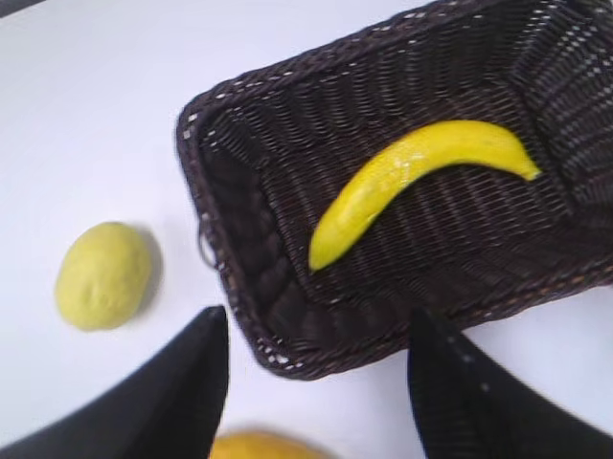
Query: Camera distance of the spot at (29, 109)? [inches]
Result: ~17.4 in
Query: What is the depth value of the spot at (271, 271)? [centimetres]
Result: ~35.7 cm
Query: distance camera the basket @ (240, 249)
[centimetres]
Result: ~32.9 cm
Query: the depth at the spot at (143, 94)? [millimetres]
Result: ~433 mm
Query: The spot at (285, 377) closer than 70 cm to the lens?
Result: yes
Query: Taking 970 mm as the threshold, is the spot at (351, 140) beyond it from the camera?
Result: no
